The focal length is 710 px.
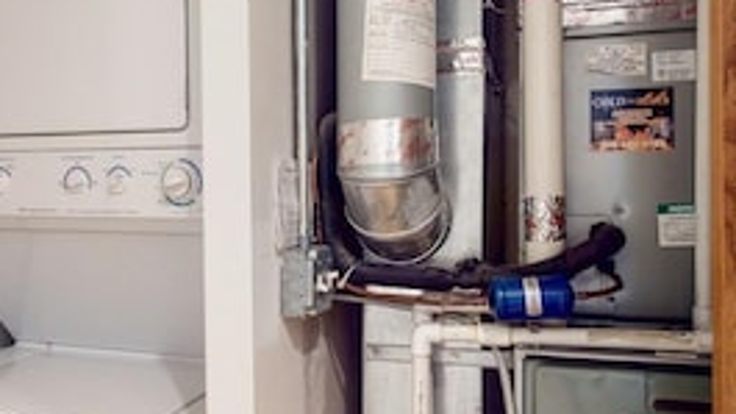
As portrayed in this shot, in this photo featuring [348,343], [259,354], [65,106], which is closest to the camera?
[259,354]

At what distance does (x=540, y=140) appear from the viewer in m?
1.48

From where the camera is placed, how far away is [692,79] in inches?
58.7

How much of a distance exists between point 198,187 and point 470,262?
61 centimetres

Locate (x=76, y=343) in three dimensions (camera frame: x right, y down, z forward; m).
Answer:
(-0.80, 0.37, 1.91)

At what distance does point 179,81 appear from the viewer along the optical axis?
1.43 m

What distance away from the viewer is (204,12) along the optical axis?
1.21 meters

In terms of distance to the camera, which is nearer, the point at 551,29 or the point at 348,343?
the point at 551,29

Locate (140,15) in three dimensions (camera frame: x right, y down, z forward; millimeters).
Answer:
(-475, -398, 1442)

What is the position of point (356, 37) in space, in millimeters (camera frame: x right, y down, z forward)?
(-25, -330, 1370)

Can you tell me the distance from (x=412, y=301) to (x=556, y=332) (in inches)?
11.4

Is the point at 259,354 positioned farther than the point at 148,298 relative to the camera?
No

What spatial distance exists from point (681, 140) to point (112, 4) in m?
1.23

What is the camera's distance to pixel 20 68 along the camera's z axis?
153 cm

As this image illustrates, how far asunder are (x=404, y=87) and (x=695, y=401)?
79cm

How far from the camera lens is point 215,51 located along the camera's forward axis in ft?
3.97

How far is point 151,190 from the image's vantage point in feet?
4.80

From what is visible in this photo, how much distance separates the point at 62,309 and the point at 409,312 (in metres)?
0.94

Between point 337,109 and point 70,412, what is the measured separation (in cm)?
83

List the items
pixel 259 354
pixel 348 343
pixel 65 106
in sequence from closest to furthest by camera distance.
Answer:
pixel 259 354 → pixel 65 106 → pixel 348 343

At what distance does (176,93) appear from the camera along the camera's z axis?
4.69 ft

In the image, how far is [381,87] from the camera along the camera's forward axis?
4.48 ft

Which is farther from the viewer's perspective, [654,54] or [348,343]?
[348,343]
